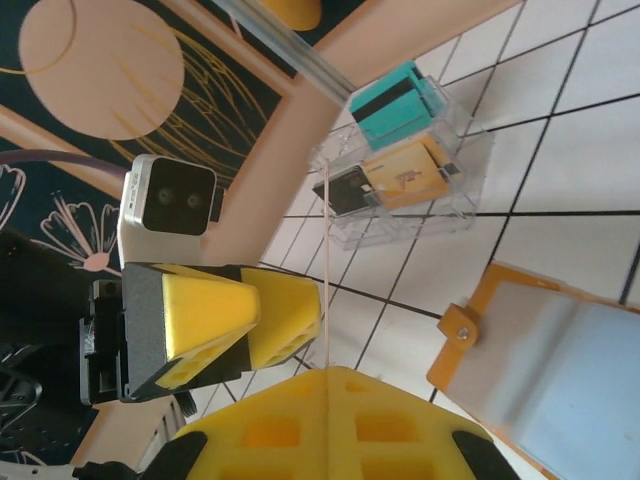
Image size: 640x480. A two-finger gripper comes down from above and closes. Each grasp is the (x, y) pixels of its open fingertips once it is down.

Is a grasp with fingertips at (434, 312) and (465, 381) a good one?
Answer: No

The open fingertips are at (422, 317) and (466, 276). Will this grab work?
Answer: No

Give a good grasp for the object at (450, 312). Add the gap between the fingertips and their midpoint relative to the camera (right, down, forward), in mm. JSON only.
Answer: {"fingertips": [[441, 352], [487, 309]], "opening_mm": 47, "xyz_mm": [107, 65, 292]}

